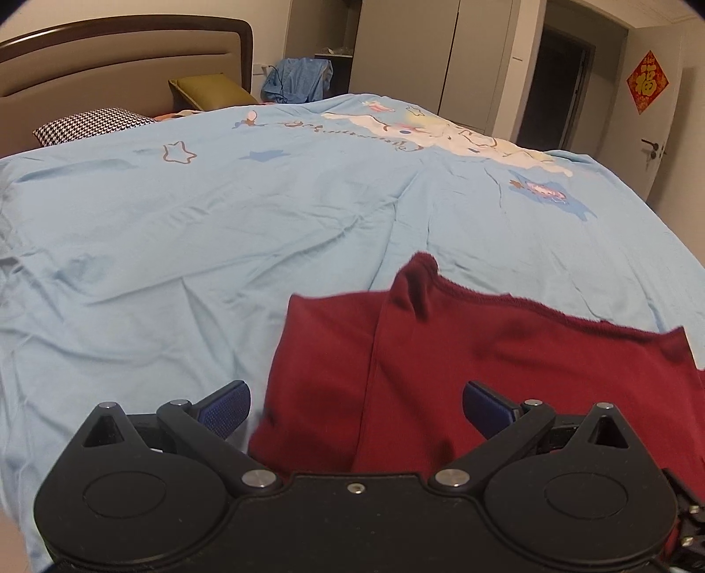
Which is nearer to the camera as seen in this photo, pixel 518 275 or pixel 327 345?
pixel 327 345

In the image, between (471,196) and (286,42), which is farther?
(286,42)

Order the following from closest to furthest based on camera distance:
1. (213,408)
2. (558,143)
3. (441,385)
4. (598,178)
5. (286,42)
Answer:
(213,408)
(441,385)
(598,178)
(286,42)
(558,143)

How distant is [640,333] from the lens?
0.274m

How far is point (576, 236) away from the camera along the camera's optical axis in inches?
20.33

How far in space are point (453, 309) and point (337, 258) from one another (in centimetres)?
12.3

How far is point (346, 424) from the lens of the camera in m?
0.165

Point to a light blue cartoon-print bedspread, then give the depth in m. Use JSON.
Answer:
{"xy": [220, 212], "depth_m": 0.370}

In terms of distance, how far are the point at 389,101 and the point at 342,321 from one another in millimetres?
1597

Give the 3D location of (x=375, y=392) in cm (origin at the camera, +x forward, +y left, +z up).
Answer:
(18.5, -1.0, -5.3)

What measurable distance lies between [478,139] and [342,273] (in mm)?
1188

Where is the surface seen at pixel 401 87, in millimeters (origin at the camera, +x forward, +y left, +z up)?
(2383, -367, 1827)

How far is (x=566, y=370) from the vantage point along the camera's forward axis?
228mm

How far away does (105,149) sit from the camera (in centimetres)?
39.3

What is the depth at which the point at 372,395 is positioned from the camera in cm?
18.3

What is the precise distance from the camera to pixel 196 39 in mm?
1186

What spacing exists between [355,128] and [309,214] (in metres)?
0.731

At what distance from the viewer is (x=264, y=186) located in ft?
1.474
